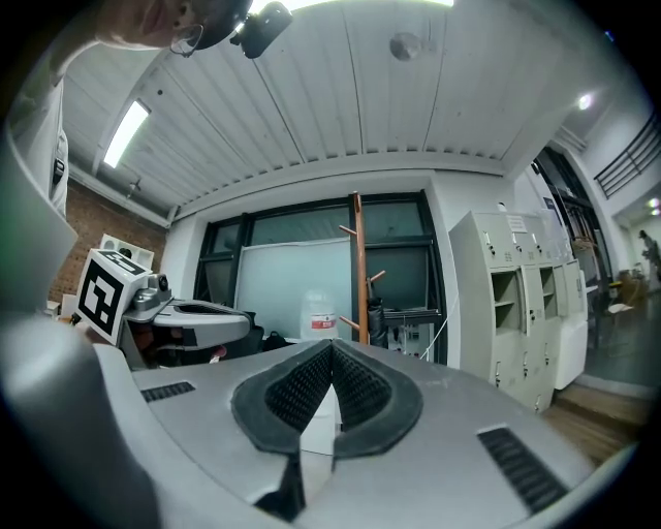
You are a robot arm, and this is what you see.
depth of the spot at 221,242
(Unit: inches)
~98.6 inches
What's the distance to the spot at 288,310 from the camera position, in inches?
~71.2 inches
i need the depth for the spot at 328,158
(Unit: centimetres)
~173.7 centimetres
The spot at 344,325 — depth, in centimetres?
~164.0 centimetres
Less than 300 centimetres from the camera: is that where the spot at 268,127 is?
yep
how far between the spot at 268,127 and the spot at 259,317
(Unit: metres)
~2.243 metres
